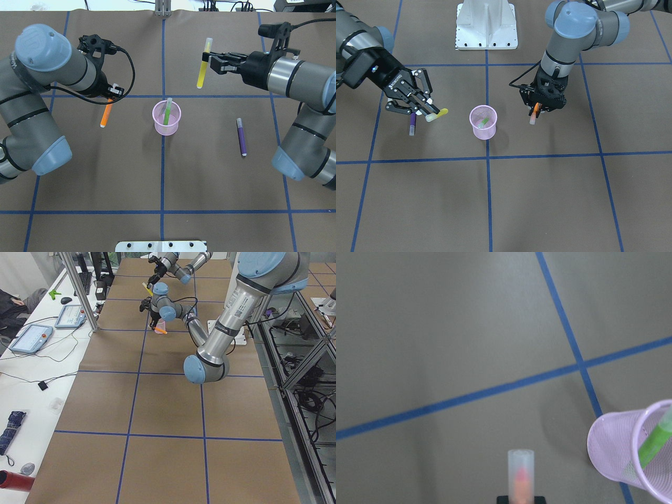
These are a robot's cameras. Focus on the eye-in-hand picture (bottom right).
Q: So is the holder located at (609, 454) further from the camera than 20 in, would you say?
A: No.
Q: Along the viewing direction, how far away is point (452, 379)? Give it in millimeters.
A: 298
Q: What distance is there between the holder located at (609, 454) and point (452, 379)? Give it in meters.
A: 0.192
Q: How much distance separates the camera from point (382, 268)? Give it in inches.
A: 12.4
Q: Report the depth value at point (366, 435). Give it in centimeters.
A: 27.7
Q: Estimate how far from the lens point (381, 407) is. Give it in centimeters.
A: 28.4
